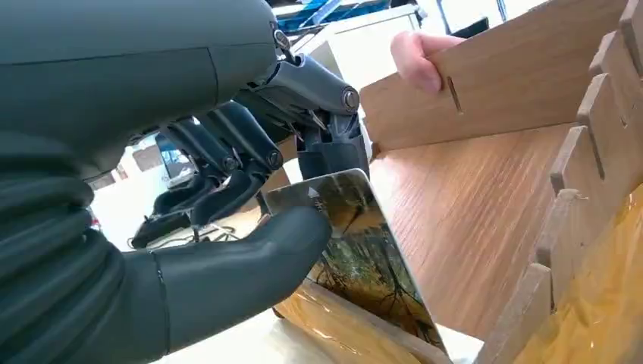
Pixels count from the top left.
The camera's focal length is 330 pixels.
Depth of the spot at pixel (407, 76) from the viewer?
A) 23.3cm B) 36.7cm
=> A) 23.3cm
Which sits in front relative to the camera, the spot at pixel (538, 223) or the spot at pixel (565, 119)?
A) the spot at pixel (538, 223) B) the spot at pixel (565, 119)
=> A) the spot at pixel (538, 223)
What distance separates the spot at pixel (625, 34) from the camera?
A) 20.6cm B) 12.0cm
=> B) 12.0cm
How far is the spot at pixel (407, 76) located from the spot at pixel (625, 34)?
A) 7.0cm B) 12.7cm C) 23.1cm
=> B) 12.7cm
